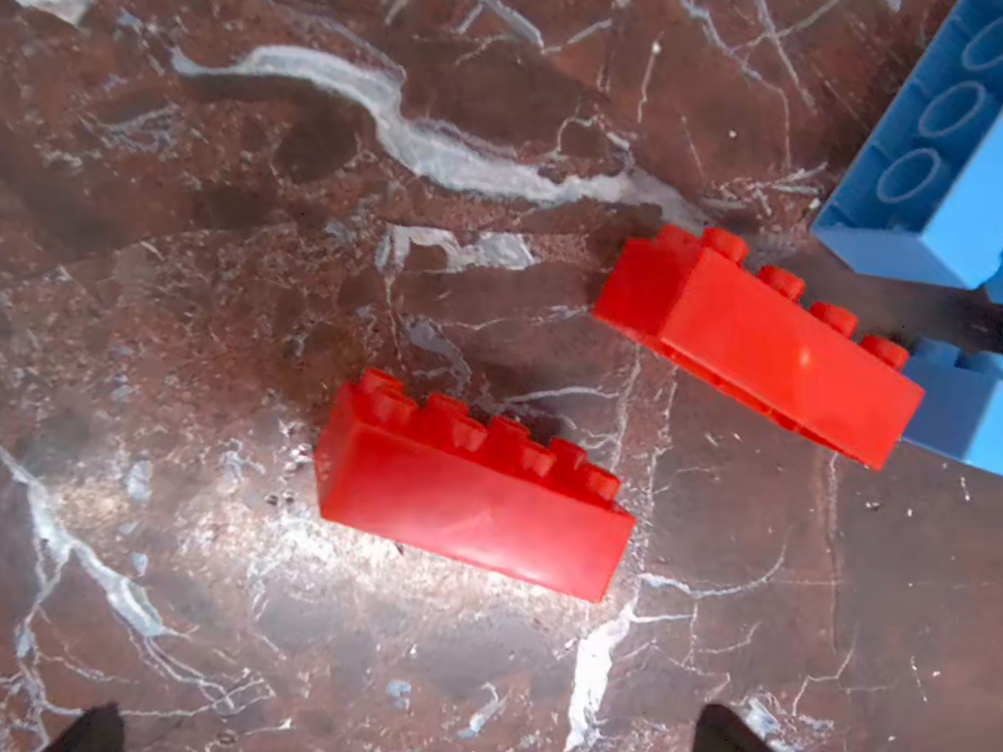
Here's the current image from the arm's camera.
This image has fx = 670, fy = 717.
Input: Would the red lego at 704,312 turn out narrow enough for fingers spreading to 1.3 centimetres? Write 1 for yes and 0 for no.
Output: 0
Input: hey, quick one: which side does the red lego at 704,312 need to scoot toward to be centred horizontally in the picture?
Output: left
